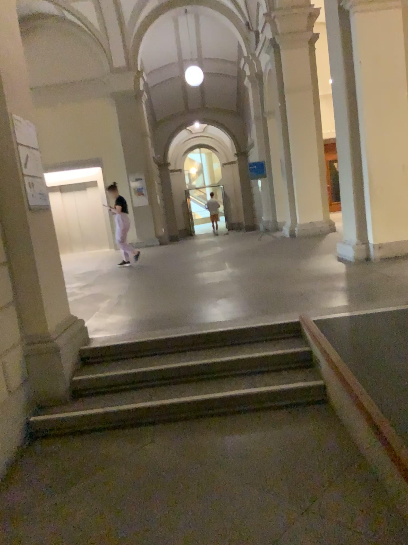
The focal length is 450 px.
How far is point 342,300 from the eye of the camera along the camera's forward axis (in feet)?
13.4

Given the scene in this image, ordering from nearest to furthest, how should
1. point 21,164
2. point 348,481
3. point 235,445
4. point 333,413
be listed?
1. point 348,481
2. point 235,445
3. point 333,413
4. point 21,164

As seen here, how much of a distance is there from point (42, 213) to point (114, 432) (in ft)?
5.73

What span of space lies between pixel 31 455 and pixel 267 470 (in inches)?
59.3

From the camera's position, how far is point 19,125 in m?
3.24

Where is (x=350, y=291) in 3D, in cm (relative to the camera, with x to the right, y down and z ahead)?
(139, 20, 433)

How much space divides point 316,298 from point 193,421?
1.83m

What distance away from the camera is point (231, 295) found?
483 cm

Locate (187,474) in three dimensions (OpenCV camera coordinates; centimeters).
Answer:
(-10, 110, 246)

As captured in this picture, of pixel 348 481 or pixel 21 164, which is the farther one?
pixel 21 164

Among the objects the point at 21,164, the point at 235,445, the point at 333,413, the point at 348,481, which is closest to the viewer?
the point at 348,481

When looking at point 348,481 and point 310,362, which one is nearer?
point 348,481

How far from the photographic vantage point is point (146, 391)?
131 inches

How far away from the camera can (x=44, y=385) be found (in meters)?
3.31

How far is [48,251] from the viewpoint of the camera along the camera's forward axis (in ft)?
11.8

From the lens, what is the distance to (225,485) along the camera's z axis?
2.33 meters

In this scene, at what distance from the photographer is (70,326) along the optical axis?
3609mm

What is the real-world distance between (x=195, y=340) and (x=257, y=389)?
0.75 metres

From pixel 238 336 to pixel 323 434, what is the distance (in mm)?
1217

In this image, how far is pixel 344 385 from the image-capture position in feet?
8.41

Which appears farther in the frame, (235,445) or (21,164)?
(21,164)

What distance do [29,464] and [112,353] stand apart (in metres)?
1.11

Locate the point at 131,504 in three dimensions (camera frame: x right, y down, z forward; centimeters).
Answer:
(-36, 116, 227)
